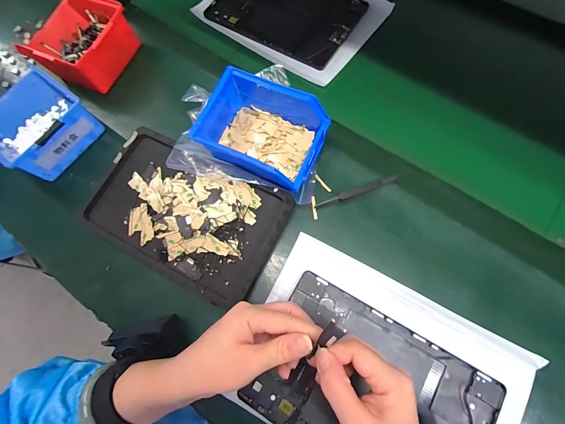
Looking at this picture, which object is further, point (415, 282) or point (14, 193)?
point (14, 193)

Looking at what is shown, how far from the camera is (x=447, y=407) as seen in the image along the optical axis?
29.9 centimetres

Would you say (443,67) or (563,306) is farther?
(443,67)

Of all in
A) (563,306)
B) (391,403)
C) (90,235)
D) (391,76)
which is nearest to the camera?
(391,403)

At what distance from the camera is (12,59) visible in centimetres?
62.7

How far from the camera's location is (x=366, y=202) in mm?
372

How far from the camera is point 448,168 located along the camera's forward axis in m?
0.39

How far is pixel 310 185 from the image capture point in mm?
378

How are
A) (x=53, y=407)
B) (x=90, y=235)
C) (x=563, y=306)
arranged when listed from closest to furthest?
(x=53, y=407)
(x=563, y=306)
(x=90, y=235)

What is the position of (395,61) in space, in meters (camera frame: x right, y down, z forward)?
(0.178, -0.238, 0.453)

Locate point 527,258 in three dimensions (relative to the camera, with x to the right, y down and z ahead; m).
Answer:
(0.295, 0.056, 0.346)

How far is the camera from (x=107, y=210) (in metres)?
0.40

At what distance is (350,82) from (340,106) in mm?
46

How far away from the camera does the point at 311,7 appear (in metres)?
0.51

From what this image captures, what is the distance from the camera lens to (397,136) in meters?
0.41

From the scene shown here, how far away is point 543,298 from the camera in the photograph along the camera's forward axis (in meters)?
0.32

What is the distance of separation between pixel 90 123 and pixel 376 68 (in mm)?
449

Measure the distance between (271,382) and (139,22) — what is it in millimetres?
611

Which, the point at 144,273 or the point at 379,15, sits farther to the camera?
the point at 379,15

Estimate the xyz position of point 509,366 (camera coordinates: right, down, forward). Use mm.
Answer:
(239, 162, 302)

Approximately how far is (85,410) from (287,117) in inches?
14.99

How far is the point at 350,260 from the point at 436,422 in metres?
0.18

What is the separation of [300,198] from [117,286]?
262 millimetres
